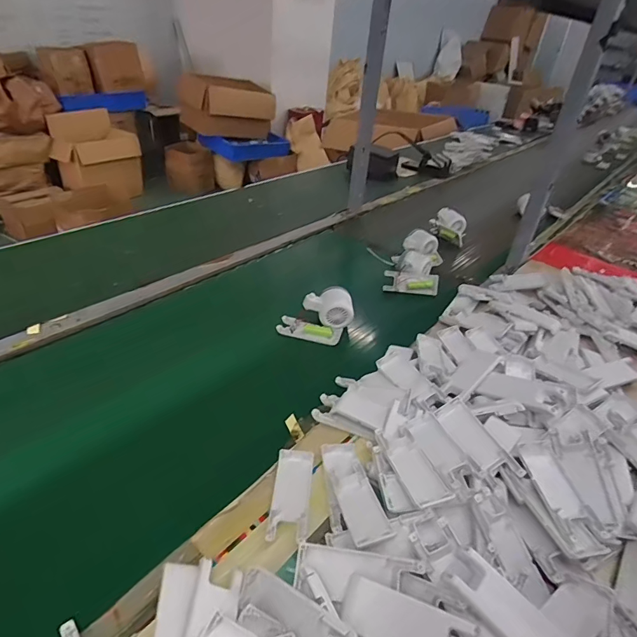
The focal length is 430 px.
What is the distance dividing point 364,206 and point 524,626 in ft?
3.406

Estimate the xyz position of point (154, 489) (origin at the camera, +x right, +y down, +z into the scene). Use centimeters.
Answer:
(-20.3, 21.2, 53.1)

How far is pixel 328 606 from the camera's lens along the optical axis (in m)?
0.335

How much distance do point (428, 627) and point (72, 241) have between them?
822 millimetres

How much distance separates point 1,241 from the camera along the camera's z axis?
229.9 centimetres

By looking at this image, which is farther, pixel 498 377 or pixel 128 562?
pixel 498 377

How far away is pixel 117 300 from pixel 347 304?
40.0cm

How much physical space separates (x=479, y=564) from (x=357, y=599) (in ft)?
0.346

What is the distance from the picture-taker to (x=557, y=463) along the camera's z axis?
1.499 ft

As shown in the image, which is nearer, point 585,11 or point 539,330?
point 539,330

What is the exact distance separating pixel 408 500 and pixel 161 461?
31.7cm

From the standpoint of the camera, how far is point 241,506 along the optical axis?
1.455 ft

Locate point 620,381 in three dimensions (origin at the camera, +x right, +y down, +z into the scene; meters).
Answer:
(0.442, 0.093, 0.626)

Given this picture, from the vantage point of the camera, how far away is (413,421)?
1.636 ft

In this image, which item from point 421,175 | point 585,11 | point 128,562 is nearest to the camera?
point 128,562

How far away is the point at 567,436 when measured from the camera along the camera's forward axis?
1.576 feet

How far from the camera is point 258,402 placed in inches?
24.66

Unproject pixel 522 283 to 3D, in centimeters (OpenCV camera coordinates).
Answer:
(39.0, -6.6, 81.6)

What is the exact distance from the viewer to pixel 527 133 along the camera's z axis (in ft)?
7.590

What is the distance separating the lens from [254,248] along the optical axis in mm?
976

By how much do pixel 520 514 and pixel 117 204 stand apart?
99.48 inches

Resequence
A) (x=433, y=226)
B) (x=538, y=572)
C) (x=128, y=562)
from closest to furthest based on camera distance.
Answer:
(x=538, y=572) → (x=128, y=562) → (x=433, y=226)

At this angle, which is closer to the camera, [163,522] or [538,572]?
[538,572]
